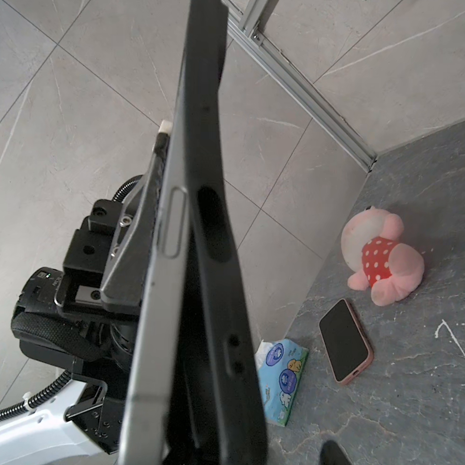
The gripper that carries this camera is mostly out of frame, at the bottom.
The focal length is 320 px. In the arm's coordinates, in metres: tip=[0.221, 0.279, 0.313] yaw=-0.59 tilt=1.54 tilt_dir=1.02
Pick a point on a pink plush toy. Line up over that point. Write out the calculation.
Pink plush toy: pixel (383, 256)
Where the gripper would land: right of the image
Gap right in the image: about 0.020 m (as if seen from straight overhead; perspective puts the point's pixel left of the landing spot)
Gap up in the image: about 0.364 m
Image right, in the arm's axes = (cos(yaw), sin(yaw)) = (cos(-0.59), sin(-0.59)) = (0.831, -0.556)
Image up, in the arm's axes = (-sin(yaw), cos(yaw)) = (0.556, 0.831)
Move = gap right * image right + gap up * image up = 0.020 * (0.831, -0.556) + 0.364 * (0.556, 0.831) = (0.219, 0.291) m
Goal = tip + move = (0.221, 0.279) + (0.219, 0.291) = (0.440, 0.570) m
Length of the move = sqrt(0.219^2 + 0.291^2) = 0.364 m
Lined up before moving (within 0.02 m)? 0.364 >= 0.02, so no
